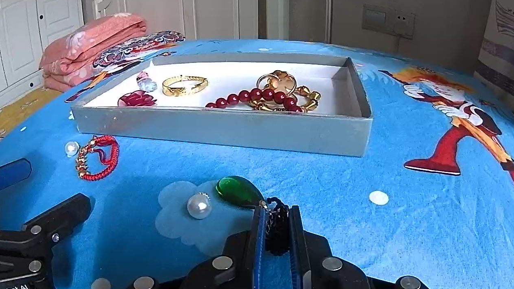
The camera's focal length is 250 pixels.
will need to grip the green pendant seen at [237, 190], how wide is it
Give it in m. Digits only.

0.02

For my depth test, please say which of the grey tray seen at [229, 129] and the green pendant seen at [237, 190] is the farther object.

grey tray

